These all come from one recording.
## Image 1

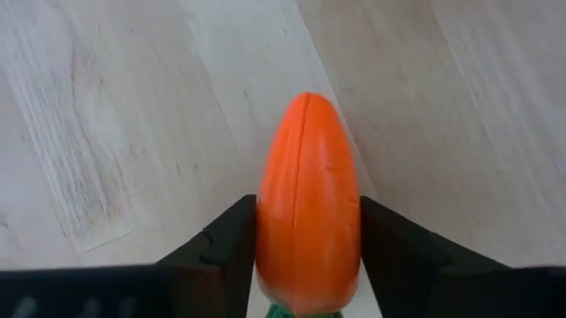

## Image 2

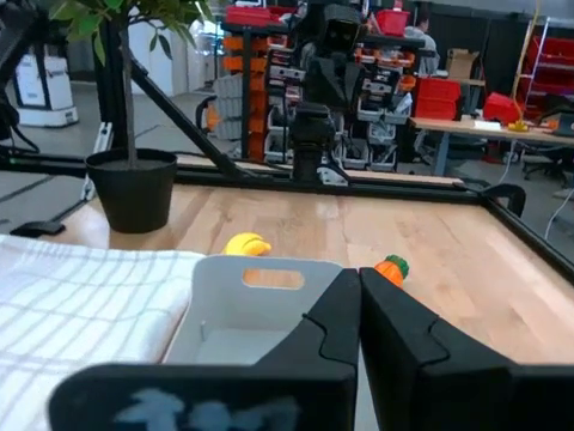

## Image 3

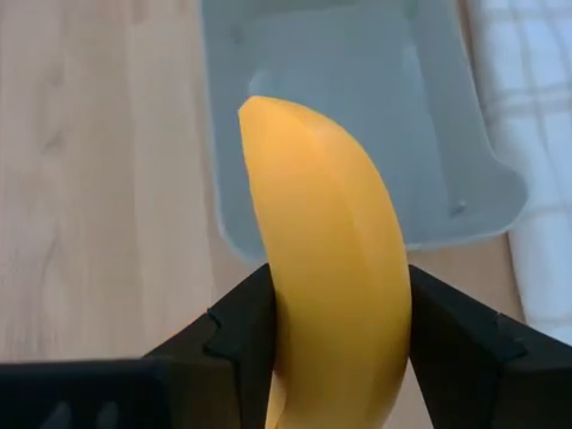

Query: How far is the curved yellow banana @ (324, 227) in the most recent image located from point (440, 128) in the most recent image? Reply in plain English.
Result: Best guess: 0.191 m.
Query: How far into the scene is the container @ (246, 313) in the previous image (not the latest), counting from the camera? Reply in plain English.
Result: Somewhere near 0.372 m.
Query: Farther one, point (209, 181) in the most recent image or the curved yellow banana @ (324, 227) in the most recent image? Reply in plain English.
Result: Point (209, 181) in the most recent image sits farther back.
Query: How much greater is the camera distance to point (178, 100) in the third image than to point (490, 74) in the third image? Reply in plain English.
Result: Approximately 0.041 m.
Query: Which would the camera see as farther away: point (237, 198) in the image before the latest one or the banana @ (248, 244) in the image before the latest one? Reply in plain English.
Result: Point (237, 198) in the image before the latest one is the farther one.
